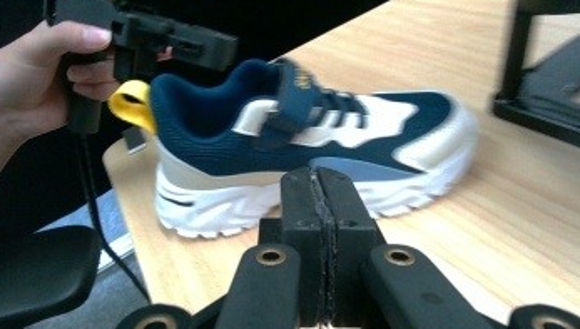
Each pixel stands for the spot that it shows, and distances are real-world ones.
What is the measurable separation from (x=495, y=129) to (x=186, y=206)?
23.0 centimetres

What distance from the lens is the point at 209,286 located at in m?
0.23

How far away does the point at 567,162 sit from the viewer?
23.3cm

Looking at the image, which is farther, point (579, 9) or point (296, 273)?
point (579, 9)

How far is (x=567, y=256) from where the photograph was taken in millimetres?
189

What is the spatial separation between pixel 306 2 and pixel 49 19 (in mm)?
929

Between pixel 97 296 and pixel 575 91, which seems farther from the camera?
pixel 97 296

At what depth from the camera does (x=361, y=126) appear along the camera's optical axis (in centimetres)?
22.0

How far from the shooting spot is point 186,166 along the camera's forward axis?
0.736 feet

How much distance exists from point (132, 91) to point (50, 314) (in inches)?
7.95

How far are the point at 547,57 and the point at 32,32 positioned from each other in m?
0.39

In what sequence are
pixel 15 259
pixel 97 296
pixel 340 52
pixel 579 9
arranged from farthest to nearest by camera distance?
pixel 97 296 > pixel 340 52 > pixel 15 259 > pixel 579 9

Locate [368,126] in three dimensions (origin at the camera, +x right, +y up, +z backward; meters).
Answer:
(0.047, 0.023, -0.221)

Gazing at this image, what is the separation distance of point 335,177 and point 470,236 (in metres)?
0.15

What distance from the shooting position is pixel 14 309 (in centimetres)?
27.1

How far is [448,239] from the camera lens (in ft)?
0.69

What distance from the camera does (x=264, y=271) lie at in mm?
66

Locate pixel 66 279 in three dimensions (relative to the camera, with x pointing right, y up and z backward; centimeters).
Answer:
(-18.4, -9.5, -28.8)

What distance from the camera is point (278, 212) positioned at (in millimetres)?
259

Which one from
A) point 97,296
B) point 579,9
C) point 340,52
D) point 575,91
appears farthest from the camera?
point 97,296

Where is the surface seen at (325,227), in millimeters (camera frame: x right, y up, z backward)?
(8, -14, -79)

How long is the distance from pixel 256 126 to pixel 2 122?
208 millimetres

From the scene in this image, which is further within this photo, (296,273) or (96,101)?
(96,101)
